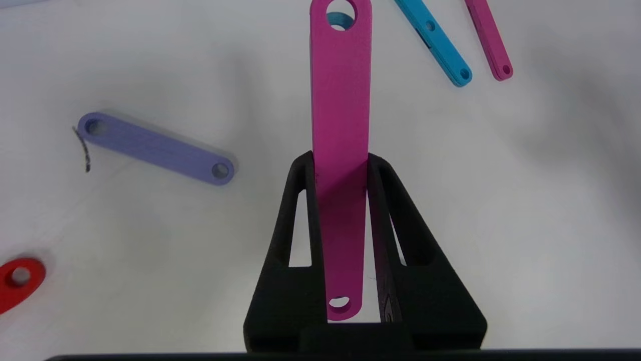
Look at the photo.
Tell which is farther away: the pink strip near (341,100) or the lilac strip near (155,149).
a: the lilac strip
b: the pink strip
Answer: a: the lilac strip
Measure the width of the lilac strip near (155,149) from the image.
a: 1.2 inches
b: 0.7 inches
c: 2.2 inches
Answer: b: 0.7 inches
